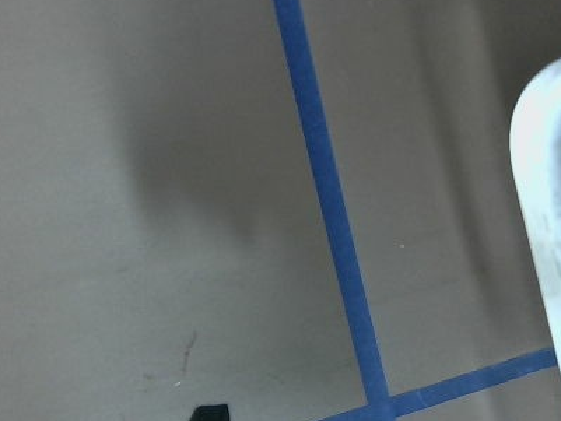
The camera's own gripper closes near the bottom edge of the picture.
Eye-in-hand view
The cream handle near (560, 238), left or right of the fingertips, and how much? Roughly is fine. Tell me briefly.
0.03 m to the right, approximately.
